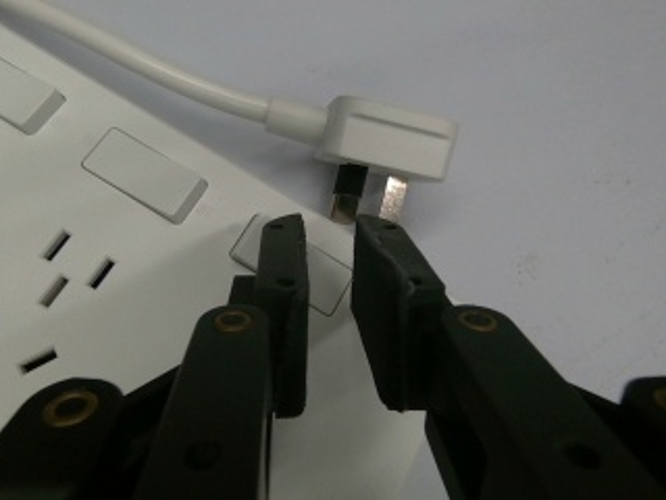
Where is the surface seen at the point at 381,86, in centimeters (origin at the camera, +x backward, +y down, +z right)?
(-16.5, -5.9, 1.7)

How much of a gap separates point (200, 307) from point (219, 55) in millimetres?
95

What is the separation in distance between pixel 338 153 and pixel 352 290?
4.0cm

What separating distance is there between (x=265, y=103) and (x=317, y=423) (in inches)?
3.48

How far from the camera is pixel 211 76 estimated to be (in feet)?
0.497

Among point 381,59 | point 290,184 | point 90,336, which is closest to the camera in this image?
point 90,336

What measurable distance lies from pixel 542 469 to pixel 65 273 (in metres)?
0.102

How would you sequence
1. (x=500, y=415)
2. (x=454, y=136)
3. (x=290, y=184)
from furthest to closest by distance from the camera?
(x=290, y=184), (x=454, y=136), (x=500, y=415)

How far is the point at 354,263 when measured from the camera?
10.1cm

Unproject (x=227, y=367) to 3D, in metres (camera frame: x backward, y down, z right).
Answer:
(-0.062, 0.016, -0.015)

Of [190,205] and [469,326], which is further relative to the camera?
[190,205]

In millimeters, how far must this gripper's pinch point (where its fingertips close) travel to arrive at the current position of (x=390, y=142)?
35

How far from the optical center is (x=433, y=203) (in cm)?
15.6

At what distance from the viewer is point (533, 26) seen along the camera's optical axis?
0.621 feet

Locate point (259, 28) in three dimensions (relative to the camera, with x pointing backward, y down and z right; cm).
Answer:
(-16.1, -8.0, -2.7)

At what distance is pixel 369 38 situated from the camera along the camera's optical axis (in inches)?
6.70

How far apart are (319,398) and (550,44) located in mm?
169

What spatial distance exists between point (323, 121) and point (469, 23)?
0.093 m

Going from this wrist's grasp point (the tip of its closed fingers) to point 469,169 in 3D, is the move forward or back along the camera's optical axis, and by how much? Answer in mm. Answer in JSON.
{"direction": "forward", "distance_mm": 51}

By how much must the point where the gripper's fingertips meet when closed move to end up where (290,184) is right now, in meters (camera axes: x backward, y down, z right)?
(-0.034, -0.023, -0.015)

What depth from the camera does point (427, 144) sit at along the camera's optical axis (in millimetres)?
124

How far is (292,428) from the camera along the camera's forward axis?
4.07 inches

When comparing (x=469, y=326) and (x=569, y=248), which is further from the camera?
(x=569, y=248)

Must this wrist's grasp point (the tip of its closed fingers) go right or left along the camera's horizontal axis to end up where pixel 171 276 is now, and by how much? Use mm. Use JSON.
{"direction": "left", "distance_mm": 40}

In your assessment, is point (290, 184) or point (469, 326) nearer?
point (469, 326)

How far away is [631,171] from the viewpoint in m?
0.178

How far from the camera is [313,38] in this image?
165mm
